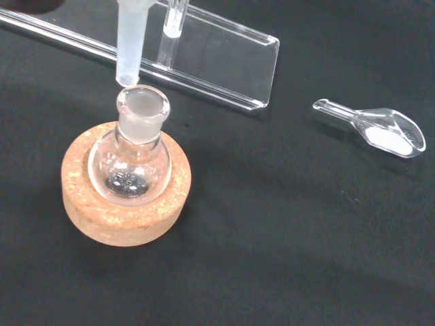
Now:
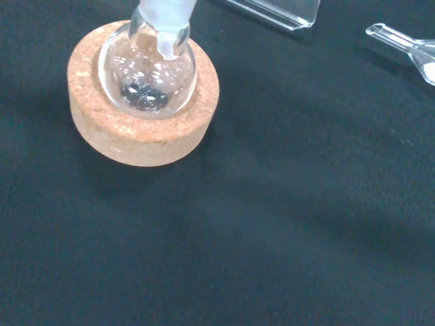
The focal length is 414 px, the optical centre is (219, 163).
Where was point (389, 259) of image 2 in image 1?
[346, 308]
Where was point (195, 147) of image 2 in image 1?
[173, 224]
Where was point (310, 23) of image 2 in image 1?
[265, 104]
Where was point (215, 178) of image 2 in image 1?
[192, 249]
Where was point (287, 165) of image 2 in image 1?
[254, 231]
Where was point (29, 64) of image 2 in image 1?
[24, 163]
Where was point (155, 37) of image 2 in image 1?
[135, 144]
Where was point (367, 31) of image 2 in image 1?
[314, 106]
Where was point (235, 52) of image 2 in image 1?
[202, 134]
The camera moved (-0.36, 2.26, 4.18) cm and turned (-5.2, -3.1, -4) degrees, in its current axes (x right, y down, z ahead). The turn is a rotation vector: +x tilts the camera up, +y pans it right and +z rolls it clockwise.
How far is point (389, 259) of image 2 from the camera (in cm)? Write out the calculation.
In image 1: (346, 308)
Lens distortion: small
Corrected for the turn = (346, 308) rotated by (5.2, 3.1, 4) degrees = (358, 278)
Parallax in x = 358 − 389 = -31 px
Pixels from centre = 358 − 219 = 139 px
Depth = (focal length × move right − pixels from centre × move ahead) ÷ parallax = (414 × (-0.36) − 139 × 4.18) ÷ (-31) = (-149.04 − 581.02) ÷ (-31) = -730.06 ÷ (-31) = 23.6 cm
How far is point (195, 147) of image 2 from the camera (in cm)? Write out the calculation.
In image 1: (173, 224)
Lens distortion: small
Corrected for the turn = (173, 224) rotated by (5.2, 3.1, 4) degrees = (193, 183)
Parallax in y = 183 − 147 = 36 px
Pixels from centre = 183 − 163 = 20 px
Depth = (focal length × move down − pixels from centre × move ahead) ÷ parallax = (414 × 2.26 − 20 × 4.18) ÷ 36 = (935.64 − 83.6) ÷ 36 = 852.04 ÷ 36 = 23.7 cm
